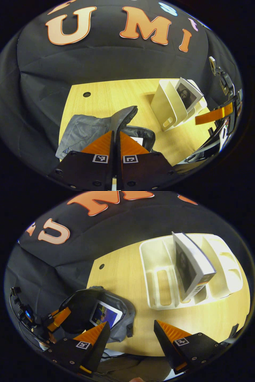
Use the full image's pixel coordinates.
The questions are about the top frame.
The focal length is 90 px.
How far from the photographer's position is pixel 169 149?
1.078 feet

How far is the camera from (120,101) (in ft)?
1.78

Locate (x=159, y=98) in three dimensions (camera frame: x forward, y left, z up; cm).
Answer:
(43.9, -17.6, -1.6)

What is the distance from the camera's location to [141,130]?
31.4cm

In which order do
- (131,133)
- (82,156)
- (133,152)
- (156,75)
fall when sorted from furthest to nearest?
1. (156,75)
2. (131,133)
3. (133,152)
4. (82,156)

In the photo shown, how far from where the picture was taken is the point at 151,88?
690 millimetres

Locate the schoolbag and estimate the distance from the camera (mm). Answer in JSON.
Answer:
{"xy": [94, 127], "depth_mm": 331}

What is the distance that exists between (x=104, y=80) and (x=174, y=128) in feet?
2.15

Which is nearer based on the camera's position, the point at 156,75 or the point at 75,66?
the point at 75,66

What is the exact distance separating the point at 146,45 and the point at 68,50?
1.679 feet

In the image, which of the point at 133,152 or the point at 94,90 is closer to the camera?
the point at 133,152

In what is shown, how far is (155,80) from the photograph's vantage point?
80.2 cm

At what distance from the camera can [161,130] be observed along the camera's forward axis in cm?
41.6

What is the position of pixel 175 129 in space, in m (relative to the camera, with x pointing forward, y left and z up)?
(0.427, -0.307, -0.229)

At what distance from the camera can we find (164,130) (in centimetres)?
40.3

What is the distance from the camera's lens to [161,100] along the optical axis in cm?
42.1

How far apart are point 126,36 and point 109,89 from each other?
0.44 m

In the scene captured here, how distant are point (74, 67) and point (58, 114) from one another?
61.7cm
